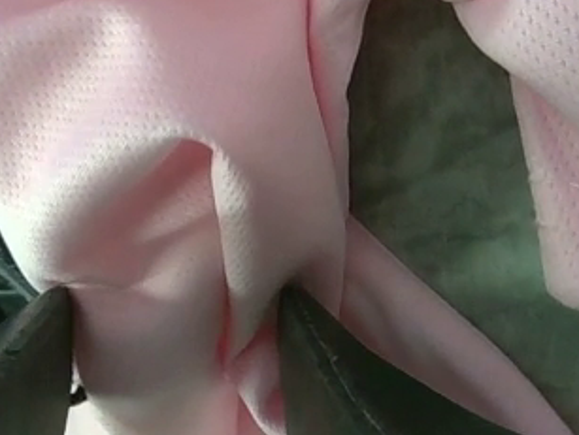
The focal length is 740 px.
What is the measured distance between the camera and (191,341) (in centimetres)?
13.7

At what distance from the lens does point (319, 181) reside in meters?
0.13

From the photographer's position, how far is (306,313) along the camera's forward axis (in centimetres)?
12.6

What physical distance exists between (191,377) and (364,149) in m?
0.06

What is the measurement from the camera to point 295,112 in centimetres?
12.1

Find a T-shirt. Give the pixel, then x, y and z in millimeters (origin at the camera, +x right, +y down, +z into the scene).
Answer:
[148, 44], at (-21, -26, 110)

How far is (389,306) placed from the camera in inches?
5.74

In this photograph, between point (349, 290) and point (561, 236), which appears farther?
point (349, 290)

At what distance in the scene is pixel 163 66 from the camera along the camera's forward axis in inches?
4.34

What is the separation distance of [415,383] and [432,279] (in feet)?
0.16

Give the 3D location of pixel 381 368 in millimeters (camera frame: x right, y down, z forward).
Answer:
(12, 20, 101)

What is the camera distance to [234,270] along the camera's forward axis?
0.421 feet

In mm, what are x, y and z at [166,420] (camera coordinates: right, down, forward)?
(-25, 42, 150)

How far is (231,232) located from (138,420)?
0.05 m

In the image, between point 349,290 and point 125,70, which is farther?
point 349,290

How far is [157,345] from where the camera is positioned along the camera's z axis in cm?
13.6
